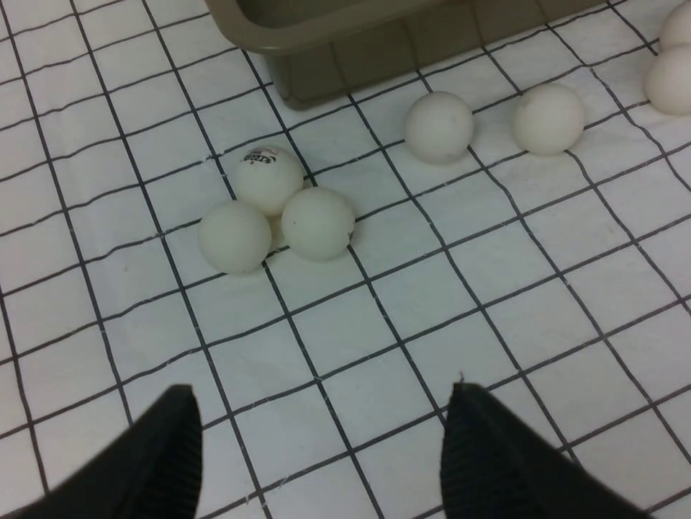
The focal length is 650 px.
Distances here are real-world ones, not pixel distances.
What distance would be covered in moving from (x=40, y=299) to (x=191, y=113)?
14.9 centimetres

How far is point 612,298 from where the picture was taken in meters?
0.355

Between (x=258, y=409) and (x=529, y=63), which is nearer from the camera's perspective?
(x=258, y=409)

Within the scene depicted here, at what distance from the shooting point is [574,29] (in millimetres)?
447

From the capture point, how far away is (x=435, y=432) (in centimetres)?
32.0

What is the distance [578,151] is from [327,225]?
0.547ft

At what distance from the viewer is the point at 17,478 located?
30.7 cm

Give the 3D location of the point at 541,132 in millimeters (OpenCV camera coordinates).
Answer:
(111, -72, 380)

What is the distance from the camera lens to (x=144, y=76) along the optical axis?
0.429 metres

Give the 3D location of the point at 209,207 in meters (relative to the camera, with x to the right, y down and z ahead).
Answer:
(-0.081, -0.030, 0.380)

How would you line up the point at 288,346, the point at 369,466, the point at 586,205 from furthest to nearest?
the point at 586,205, the point at 288,346, the point at 369,466

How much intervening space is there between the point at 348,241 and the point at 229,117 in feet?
0.418

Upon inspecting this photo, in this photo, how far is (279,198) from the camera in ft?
1.156

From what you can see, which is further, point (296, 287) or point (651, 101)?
point (651, 101)

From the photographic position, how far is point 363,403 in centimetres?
32.7

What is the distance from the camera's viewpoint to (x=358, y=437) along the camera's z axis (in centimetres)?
31.8

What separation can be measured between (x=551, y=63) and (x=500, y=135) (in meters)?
0.070

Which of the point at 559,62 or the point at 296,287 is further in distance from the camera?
the point at 559,62

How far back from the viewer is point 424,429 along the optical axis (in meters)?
0.321

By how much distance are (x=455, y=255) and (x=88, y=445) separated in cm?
21.6

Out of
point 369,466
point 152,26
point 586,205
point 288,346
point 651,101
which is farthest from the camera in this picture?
point 152,26

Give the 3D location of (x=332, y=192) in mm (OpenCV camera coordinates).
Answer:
(-7, -36, 348)

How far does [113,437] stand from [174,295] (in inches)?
3.16
